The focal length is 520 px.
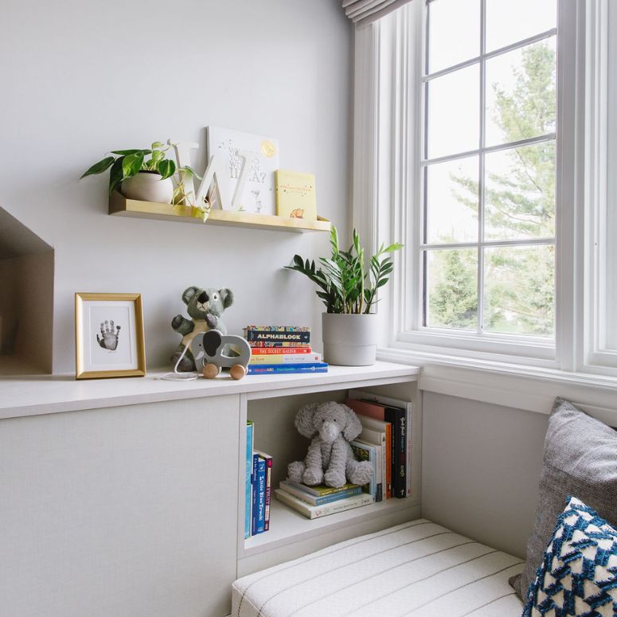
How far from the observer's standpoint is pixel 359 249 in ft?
6.29

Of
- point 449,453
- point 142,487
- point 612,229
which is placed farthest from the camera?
point 449,453

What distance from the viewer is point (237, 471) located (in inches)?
54.0

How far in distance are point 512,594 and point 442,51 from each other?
180cm

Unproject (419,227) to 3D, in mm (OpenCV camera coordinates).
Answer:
(429, -313, 2004)

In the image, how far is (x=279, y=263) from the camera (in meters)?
1.91

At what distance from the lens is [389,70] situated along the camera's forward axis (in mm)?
2061

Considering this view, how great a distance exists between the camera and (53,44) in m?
1.44

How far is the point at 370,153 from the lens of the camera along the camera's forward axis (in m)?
2.04

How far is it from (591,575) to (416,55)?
1.84 metres

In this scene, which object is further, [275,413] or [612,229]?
[275,413]

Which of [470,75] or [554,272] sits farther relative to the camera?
[470,75]

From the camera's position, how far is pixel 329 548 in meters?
1.50

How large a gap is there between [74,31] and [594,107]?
1466 millimetres

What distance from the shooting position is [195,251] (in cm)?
171

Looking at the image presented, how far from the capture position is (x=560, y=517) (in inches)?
40.1

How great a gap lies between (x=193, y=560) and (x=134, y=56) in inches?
56.5

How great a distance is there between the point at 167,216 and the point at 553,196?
3.82ft

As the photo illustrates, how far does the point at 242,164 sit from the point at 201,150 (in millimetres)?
142

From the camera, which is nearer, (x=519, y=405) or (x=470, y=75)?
(x=519, y=405)

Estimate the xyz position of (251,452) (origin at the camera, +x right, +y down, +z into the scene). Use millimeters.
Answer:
(-157, 401, 1447)

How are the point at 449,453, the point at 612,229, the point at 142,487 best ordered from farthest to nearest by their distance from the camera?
the point at 449,453 > the point at 612,229 > the point at 142,487

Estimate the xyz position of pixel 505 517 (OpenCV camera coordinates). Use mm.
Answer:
(594, 630, 1573)
